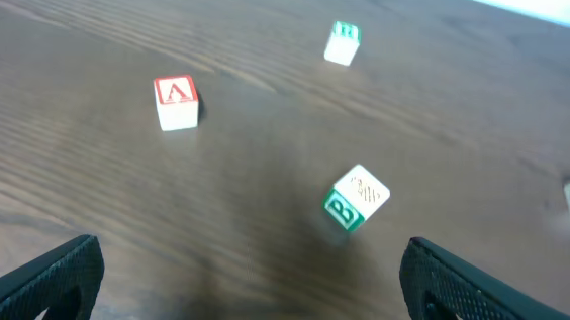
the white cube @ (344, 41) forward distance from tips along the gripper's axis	28cm
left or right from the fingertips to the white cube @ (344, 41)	right
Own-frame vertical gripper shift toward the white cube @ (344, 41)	up
